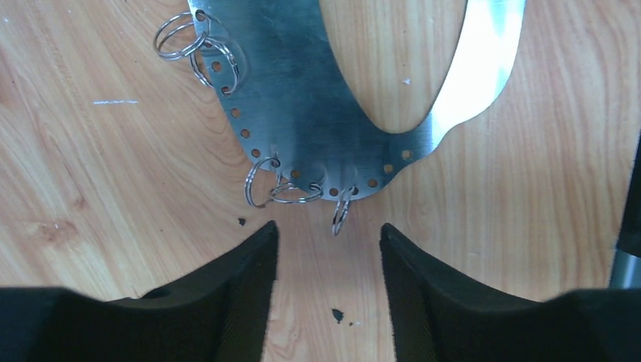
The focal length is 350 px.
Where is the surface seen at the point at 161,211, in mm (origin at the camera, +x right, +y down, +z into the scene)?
(-81, 16, 181)

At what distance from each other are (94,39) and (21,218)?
0.122 meters

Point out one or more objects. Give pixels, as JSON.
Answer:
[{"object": "keyring", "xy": [297, 199]}]

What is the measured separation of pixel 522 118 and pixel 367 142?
0.060 metres

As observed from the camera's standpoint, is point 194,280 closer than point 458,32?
Yes

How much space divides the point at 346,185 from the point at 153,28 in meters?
0.101

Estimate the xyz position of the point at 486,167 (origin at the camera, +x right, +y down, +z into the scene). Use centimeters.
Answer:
(6.8, -0.6, 14.1)

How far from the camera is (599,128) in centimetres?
12.7

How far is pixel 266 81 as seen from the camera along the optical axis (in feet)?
0.461

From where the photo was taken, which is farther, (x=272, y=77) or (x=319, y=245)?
(x=319, y=245)

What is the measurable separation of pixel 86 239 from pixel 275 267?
12.9 centimetres

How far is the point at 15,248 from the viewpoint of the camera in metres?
0.213

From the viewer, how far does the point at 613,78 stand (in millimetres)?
119

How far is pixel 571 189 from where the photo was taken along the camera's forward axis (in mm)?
139

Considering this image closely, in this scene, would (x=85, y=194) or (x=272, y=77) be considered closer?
(x=272, y=77)

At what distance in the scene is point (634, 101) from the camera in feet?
0.398

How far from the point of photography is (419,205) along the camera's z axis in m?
0.154

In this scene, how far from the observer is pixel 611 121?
12.6cm
